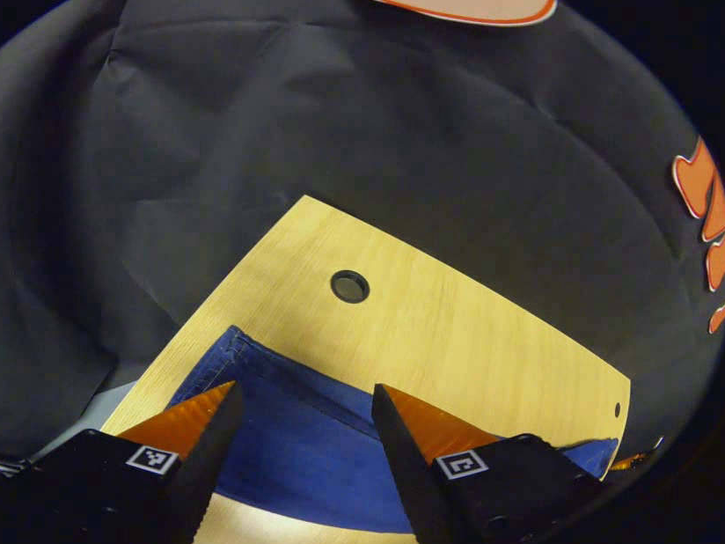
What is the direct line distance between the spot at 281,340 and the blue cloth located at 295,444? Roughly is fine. 13 centimetres
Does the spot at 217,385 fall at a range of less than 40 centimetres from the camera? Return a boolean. true
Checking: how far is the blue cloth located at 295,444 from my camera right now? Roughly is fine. 22 centimetres
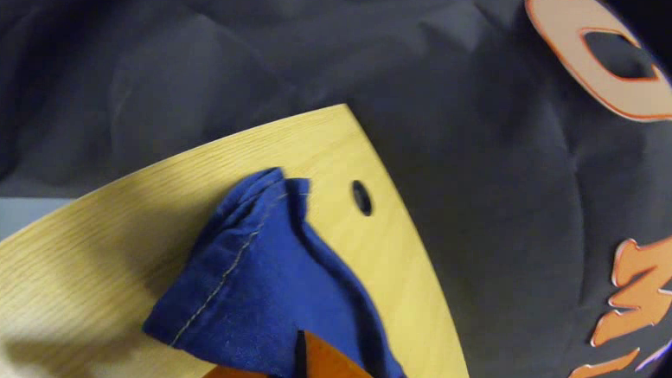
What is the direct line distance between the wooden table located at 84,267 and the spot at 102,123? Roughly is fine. 57 centimetres
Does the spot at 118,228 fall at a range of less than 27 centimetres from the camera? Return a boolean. true
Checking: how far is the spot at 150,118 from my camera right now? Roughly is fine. 47 centimetres
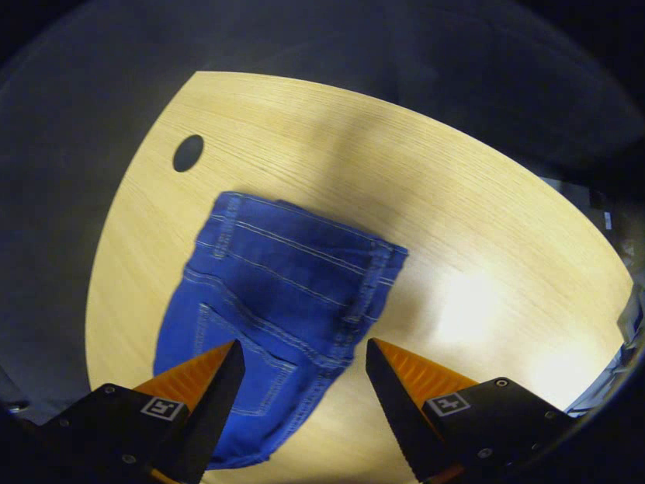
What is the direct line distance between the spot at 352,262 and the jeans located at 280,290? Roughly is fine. 6 centimetres
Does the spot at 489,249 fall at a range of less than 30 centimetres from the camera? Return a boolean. true
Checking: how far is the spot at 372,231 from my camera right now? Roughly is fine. 18 centimetres
